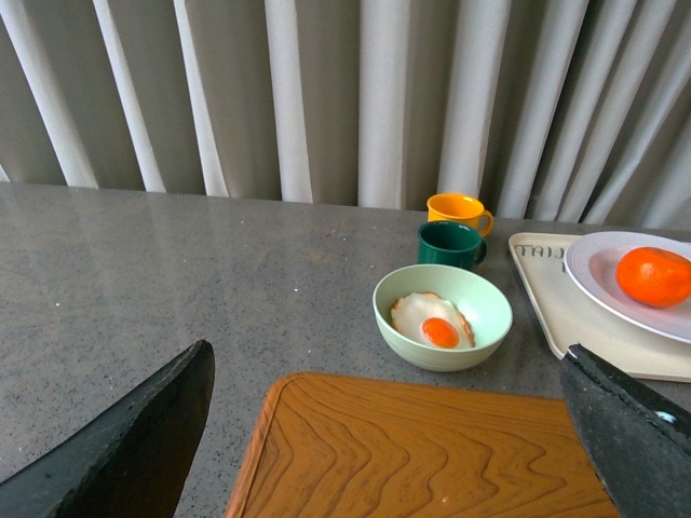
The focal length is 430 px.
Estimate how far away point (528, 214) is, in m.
0.694
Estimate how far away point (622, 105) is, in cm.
55.9
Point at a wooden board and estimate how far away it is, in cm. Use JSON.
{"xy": [343, 447], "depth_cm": 32.1}
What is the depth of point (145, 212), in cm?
68.9
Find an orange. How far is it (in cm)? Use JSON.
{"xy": [653, 275], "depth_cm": 45.5}
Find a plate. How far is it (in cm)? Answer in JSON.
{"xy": [591, 258], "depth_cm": 54.2}
